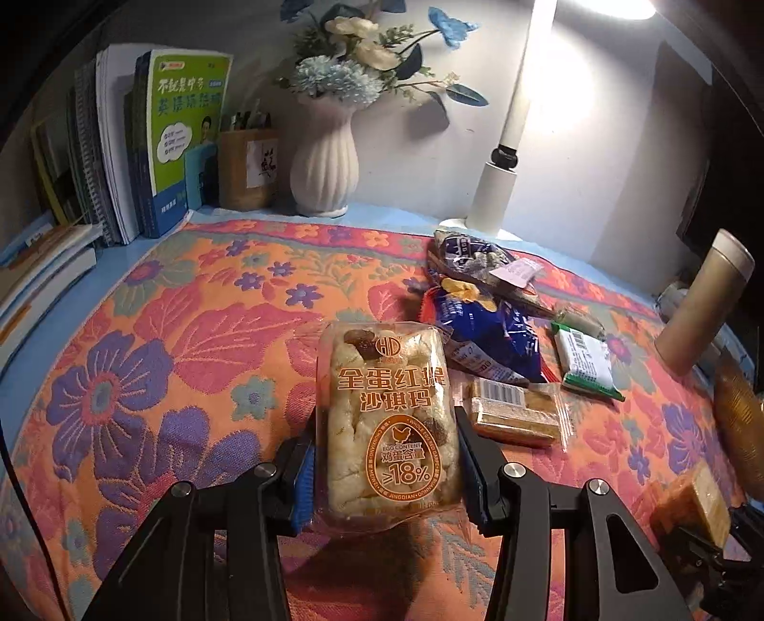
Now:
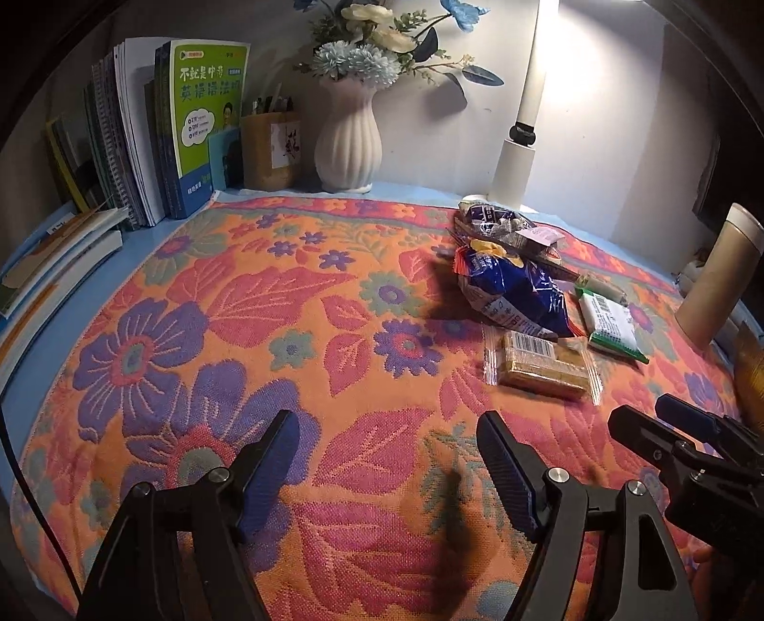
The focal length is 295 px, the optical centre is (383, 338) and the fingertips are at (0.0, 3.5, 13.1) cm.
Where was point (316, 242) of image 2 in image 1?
[284, 274]
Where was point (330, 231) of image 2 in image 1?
[299, 262]
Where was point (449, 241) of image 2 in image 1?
[422, 274]
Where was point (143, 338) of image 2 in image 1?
[111, 376]
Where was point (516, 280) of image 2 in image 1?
[488, 325]
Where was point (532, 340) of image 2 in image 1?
[501, 387]
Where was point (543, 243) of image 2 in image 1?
[518, 284]
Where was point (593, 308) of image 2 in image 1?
[569, 346]
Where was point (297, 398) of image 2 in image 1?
[258, 451]
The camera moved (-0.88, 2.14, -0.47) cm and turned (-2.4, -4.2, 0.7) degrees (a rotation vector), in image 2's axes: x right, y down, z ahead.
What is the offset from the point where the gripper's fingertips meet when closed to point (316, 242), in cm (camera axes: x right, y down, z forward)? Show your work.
In image 1: (284, 274)
Lens distortion: too large to triangulate
Estimated depth ~ 25.1 cm
Right of the camera ~ -6.1 cm
Down from the camera ~ -8.7 cm
Offset = (right, down, depth) - fingertips = (-6.1, -8.7, 25.1) - (0.0, 3.5, 13.1) = (-6.1, -12.2, 12.0) cm
Between the fingers? no
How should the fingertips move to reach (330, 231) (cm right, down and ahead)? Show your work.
In image 1: (299, 262)
Lens distortion: too large to triangulate
Estimated depth ~ 26.7 cm
Right of the camera ~ -5.1 cm
Down from the camera ~ -10.2 cm
Offset = (right, down, depth) - fingertips = (-5.1, -10.2, 26.7) - (0.0, 3.5, 13.1) = (-5.1, -13.7, 13.6) cm
Between the fingers? no
